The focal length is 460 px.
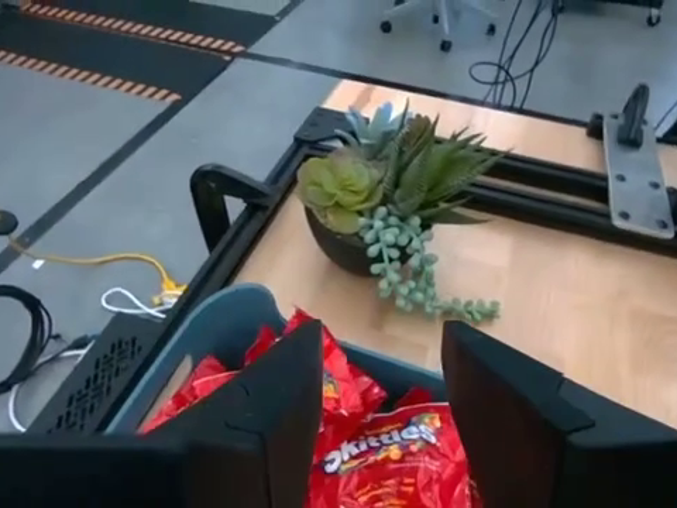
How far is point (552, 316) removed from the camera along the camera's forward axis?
33.1cm

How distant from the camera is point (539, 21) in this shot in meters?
2.510

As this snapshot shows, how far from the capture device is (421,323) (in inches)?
12.94

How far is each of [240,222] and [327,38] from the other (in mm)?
2317

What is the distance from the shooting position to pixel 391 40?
239.7 cm

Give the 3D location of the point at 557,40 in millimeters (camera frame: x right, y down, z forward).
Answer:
(1155, -1124, 2369)

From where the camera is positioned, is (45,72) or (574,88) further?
(45,72)

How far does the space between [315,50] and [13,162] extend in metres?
1.431

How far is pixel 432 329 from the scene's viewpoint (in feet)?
1.070

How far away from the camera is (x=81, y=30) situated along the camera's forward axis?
8.240 feet

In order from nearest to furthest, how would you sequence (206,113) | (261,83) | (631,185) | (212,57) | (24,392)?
(631,185), (24,392), (206,113), (261,83), (212,57)

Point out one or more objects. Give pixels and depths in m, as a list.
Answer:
- small green plant (388, 178): 0.302 m

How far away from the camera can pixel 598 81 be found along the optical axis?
2.099 m

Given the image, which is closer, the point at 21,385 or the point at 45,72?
the point at 21,385

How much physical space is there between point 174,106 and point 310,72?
66.0 cm

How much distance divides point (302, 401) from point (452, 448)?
0.531 feet

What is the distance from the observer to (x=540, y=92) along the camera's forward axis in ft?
6.675

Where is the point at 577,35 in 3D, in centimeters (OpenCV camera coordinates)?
(128.1, -116.7, 240.6)
